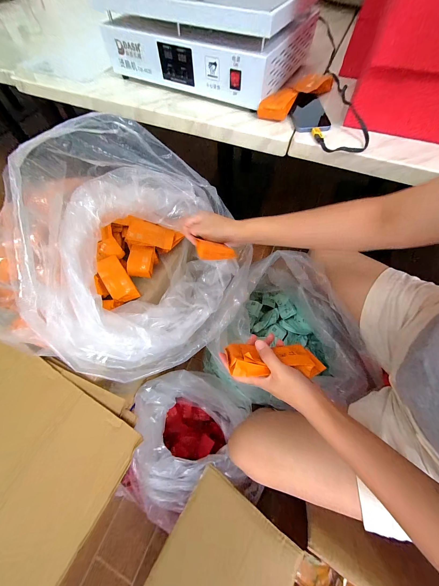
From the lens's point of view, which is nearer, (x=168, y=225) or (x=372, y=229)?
(x=372, y=229)

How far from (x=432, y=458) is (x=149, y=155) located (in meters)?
0.68

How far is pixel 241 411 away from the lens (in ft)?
2.11

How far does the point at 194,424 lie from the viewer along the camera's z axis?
2.604 ft

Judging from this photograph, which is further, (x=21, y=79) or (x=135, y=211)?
(x=21, y=79)

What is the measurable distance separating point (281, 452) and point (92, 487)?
437 millimetres

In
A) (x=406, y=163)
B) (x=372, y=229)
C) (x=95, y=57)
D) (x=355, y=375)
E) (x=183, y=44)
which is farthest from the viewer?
(x=95, y=57)

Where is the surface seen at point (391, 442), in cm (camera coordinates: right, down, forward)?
(28.0, 24.3, 33.4)

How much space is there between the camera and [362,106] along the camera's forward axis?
397 millimetres

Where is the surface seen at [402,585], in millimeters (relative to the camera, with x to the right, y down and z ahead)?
(348, 558, 394)

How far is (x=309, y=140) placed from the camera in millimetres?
417

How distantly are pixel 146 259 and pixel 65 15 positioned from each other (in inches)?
60.32

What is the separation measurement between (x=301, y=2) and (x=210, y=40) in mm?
200

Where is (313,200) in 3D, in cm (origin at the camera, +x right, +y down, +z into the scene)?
(22.8, -22.4, 50.1)

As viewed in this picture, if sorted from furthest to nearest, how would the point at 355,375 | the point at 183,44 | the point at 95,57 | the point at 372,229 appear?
the point at 95,57 > the point at 355,375 > the point at 183,44 > the point at 372,229

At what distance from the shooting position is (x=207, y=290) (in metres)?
0.48

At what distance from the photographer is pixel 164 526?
53.4 centimetres

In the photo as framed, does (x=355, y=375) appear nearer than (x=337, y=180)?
No

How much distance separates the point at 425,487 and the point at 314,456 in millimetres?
178

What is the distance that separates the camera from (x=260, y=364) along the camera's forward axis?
0.959 ft

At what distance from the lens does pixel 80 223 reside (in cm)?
34.4

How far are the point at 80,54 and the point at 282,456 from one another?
6.341 feet

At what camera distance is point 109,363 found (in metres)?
0.39
